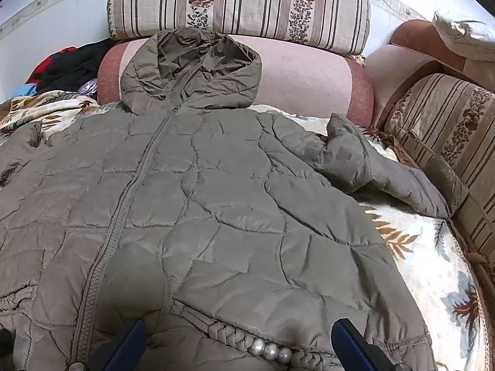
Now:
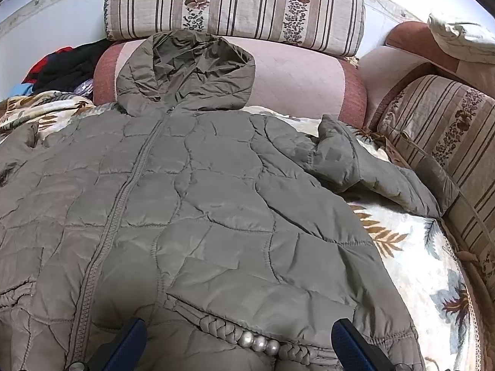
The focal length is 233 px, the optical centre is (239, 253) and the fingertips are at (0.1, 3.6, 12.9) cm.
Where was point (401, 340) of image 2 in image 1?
[415, 346]
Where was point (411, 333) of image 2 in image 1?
[425, 338]
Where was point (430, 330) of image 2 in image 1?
[441, 334]
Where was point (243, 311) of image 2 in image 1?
[255, 317]
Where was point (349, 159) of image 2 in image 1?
[360, 158]
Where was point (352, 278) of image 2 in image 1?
[365, 281]
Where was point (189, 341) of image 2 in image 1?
[197, 349]
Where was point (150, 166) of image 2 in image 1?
[156, 165]
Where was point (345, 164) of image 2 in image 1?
[356, 164]
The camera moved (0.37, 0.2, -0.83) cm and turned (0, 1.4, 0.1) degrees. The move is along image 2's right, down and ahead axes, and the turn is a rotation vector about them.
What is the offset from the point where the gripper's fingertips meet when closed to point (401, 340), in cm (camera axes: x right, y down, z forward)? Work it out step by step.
Same point in image 1: (415, 346)
Lens distortion: too large to triangulate
Depth by eye ≈ 13.4 cm
Right of the camera ≈ 12.2 cm
Down from the camera ≈ 6.5 cm
Offset = (right, down, depth) - fingertips = (12.2, 6.5, 13.4) - (0.1, 3.6, 12.9) = (12.1, 2.9, 0.5) cm
If I closed now, would that point be between the fingertips? no
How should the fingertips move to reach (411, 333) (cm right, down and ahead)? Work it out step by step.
Same point in image 1: (425, 338)
Lens distortion: too large to triangulate
Depth by eye ≈ 13.7 cm
Right of the camera ≈ 13.4 cm
Down from the camera ≈ 6.2 cm
Offset = (right, down, depth) - fingertips = (13.4, 6.2, 13.7) - (0.1, 3.6, 12.9) = (13.3, 2.6, 0.8) cm
If I closed now, would that point be between the fingertips? no
